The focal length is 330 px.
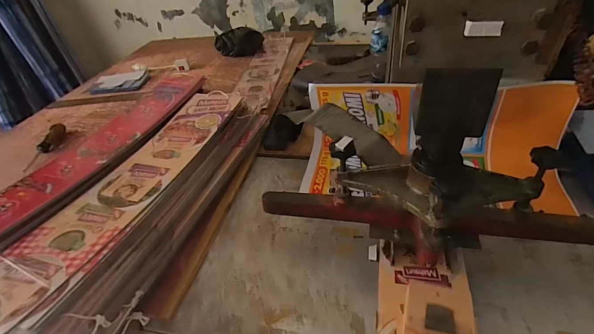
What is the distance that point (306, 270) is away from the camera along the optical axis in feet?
1.677

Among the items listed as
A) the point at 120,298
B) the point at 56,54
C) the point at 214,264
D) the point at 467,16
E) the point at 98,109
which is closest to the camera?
the point at 467,16

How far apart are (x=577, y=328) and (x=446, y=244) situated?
0.177 metres

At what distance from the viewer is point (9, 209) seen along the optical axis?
1.626 feet

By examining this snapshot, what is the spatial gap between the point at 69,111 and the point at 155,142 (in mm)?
589

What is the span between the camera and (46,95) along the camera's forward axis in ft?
6.477

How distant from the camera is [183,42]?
4.843 ft

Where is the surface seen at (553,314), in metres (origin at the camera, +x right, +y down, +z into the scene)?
(0.336, 0.193, 0.424)

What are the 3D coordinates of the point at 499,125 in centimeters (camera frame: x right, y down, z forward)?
(39.4, -8.1, 63.3)

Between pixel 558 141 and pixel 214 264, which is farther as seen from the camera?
pixel 558 141

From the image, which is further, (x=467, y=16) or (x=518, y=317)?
(x=518, y=317)

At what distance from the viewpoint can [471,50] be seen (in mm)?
297

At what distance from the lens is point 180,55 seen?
1352 millimetres

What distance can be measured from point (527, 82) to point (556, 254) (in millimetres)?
286

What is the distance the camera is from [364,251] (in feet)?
1.716

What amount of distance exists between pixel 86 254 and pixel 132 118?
377 mm

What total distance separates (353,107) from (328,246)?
12.36 inches

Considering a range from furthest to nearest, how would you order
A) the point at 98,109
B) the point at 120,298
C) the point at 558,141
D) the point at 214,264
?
the point at 98,109 → the point at 558,141 → the point at 214,264 → the point at 120,298

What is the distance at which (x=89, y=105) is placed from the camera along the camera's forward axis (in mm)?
1064

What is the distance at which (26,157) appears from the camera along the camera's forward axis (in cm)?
85.3

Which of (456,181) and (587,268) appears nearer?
(456,181)

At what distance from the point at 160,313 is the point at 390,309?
32.3 centimetres

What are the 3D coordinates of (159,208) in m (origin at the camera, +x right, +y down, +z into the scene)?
(-0.219, 0.066, 0.524)
